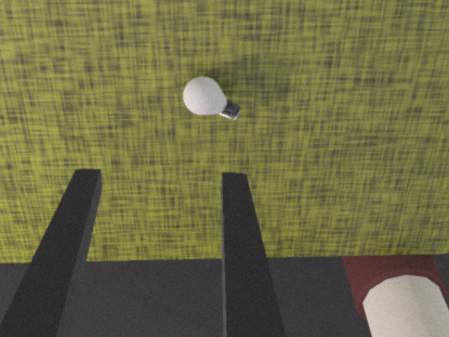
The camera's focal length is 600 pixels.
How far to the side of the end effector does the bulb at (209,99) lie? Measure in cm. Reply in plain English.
The lateral shift required before the jaws line up with the bulb at (209,99) is 1.3 centimetres right.

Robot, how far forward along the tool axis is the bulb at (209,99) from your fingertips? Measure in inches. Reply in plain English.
Projected onto the approach axis, the distance from the fingertips to the bulb at (209,99) comes to 10.2 inches.

